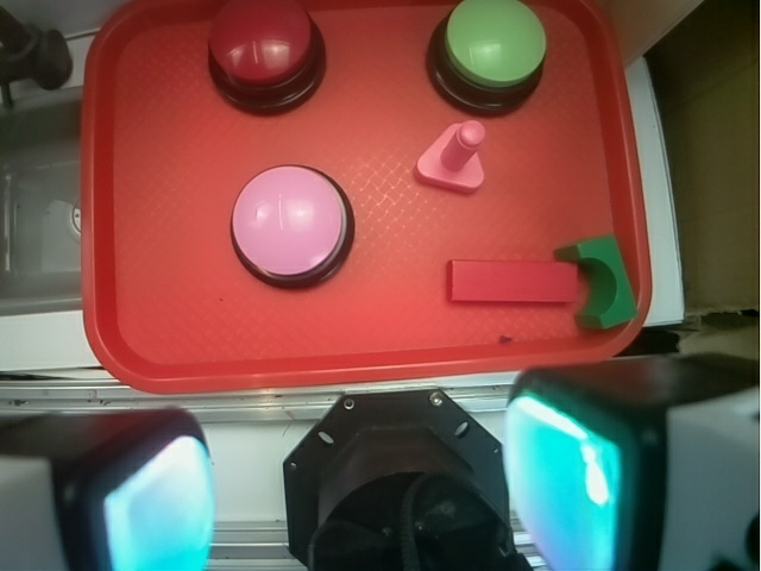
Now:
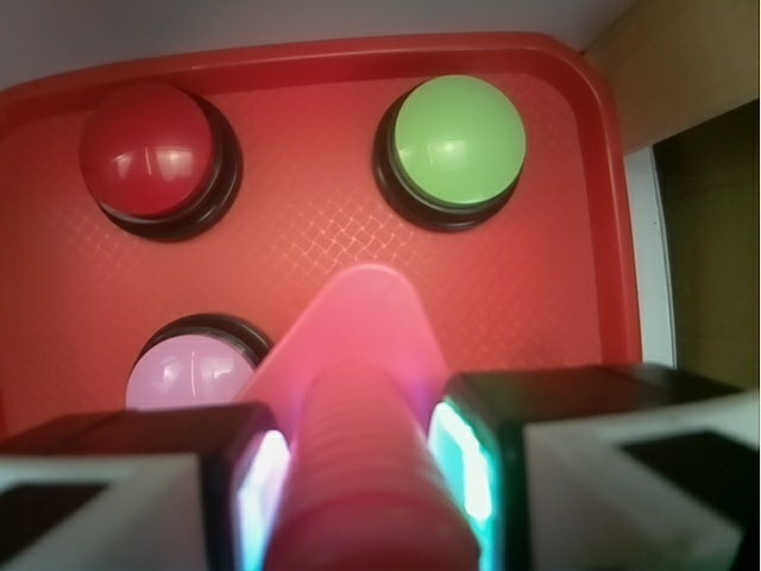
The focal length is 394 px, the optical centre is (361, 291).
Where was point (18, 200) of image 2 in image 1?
[145, 83]
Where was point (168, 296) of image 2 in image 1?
[263, 157]
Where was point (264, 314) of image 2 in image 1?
[339, 173]
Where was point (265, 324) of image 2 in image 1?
[340, 178]
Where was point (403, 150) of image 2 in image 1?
[453, 42]
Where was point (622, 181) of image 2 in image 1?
[623, 84]
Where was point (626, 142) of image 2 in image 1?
[624, 55]
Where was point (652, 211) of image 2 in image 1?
[650, 117]
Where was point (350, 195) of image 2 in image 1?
[409, 86]
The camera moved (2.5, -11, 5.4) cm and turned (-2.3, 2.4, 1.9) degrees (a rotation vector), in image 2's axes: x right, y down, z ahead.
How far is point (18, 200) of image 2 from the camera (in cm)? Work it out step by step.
Match in image 1: (145, 83)
Lens distortion: too large to triangulate
Estimated depth ~ 21.8 cm
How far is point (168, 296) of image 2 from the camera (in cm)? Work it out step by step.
Match in image 1: (263, 157)
Lens distortion: small
Without the rotation = (263, 157) rotated by (2.3, -2.4, -1.9) degrees = (239, 141)
Shift in y = 141 - 296 = -155 px
Pixels from centre = 141 - 291 = -150 px
Depth = (focal length * move down - pixels from centre * move ahead) / shift = (394 * (-11) - (-150) * 5.4) / (-155) = (-4334 - (-810)) / (-155) = -3524 / (-155) = 22.7 cm
